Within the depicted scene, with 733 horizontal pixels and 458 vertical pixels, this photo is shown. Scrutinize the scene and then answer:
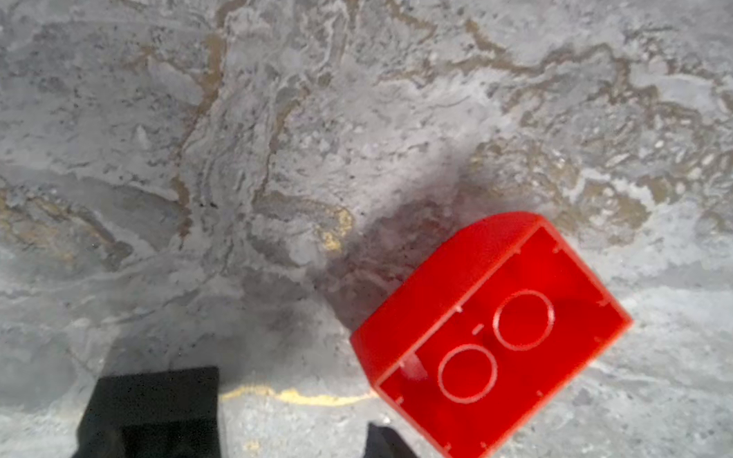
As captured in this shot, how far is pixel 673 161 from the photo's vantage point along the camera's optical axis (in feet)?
0.450

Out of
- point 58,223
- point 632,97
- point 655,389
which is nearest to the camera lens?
point 58,223

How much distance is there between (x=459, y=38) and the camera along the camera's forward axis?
11.3 cm

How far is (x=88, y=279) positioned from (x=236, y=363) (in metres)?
0.043

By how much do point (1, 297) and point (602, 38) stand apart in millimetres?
155

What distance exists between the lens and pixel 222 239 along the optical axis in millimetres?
109

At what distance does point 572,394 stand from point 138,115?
0.135 meters

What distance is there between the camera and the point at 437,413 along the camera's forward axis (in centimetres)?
11.4

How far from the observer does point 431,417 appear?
11.3cm

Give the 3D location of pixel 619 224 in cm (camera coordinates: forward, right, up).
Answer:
(13.8, 6.1, 0.2)

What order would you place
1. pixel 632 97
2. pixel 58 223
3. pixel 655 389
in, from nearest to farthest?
pixel 58 223 → pixel 632 97 → pixel 655 389

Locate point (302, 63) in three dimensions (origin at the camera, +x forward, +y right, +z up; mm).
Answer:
(104, -15, 36)

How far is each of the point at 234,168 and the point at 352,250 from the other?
1.40 inches

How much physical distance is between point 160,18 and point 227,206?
0.141 feet

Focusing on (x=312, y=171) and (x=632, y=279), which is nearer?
(x=312, y=171)

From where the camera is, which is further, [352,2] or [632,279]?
[632,279]

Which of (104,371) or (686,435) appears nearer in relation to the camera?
(104,371)

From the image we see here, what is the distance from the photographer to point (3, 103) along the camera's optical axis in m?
0.086

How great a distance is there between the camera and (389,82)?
0.363 ft

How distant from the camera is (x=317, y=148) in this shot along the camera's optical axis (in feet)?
0.361

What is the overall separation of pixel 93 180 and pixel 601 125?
12.3 cm

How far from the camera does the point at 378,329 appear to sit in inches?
4.58

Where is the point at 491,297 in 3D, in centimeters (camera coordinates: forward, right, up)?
(11.0, 2.5, -1.3)
